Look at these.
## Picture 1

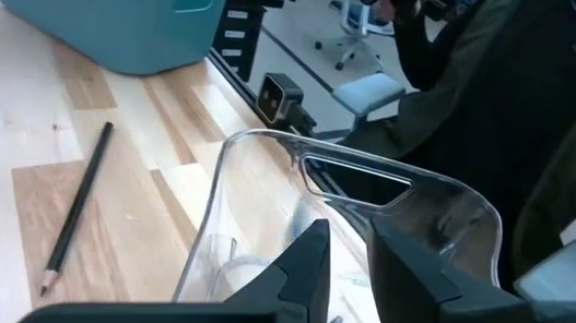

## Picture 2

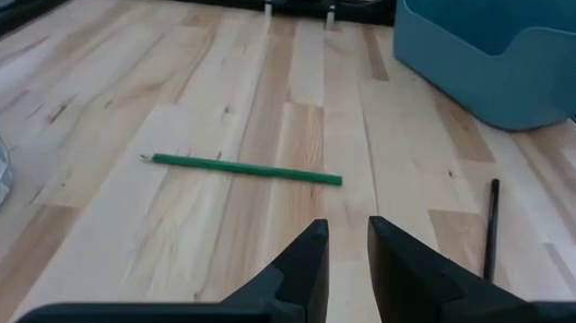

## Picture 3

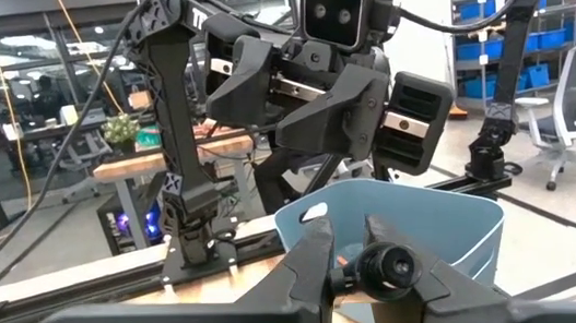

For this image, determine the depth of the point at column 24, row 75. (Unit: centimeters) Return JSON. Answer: {"estimate_cm": 381.8}
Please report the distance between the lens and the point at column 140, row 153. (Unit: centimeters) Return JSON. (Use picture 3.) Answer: {"estimate_cm": 201.2}
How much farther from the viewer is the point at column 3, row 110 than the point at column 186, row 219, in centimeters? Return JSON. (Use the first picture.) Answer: {"estimate_cm": 4.3}
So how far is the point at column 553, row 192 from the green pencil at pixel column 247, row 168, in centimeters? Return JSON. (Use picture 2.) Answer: {"estimate_cm": 29.0}
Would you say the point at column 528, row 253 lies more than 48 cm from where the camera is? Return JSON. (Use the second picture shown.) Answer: {"estimate": false}
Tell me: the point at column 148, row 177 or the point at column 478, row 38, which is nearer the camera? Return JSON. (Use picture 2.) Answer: {"estimate": "point at column 148, row 177"}
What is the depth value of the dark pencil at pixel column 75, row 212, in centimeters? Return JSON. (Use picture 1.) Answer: {"estimate_cm": 26.0}
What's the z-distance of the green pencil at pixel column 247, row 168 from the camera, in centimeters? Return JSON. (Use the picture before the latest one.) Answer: {"estimate_cm": 31.0}
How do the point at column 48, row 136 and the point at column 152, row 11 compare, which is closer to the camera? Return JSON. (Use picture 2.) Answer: {"estimate": "point at column 48, row 136"}
